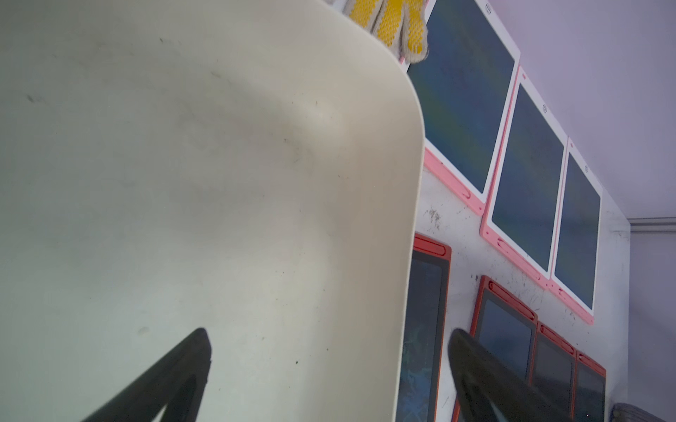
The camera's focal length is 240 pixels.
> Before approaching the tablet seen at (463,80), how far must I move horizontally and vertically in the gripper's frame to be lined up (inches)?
The sideways and vertical offset from the gripper's axis to the tablet seen at (463,80) is 6.6 inches right and 3.5 inches up.
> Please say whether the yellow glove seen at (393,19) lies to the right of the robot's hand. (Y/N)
Y
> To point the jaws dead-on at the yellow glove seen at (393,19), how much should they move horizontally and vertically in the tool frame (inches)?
Move the gripper 2.4 inches right and 5.5 inches up.
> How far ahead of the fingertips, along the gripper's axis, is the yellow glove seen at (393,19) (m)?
Close to 0.238 meters.
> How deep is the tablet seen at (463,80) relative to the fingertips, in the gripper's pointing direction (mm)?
About 281 millimeters along the axis.
